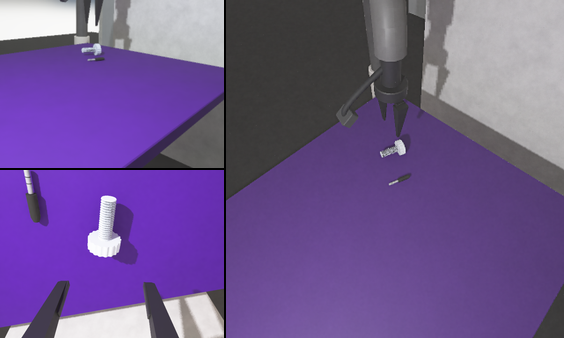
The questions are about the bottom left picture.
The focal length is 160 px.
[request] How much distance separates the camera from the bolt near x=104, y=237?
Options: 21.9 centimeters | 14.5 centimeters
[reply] 21.9 centimeters
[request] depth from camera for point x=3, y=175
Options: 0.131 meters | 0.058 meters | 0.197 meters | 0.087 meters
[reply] 0.197 meters
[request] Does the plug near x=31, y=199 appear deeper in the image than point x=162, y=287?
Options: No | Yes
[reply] No
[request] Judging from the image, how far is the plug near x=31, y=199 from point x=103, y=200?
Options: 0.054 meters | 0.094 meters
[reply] 0.094 meters
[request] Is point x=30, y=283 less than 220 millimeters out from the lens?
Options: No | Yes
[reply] No
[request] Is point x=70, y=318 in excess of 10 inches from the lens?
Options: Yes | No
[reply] Yes
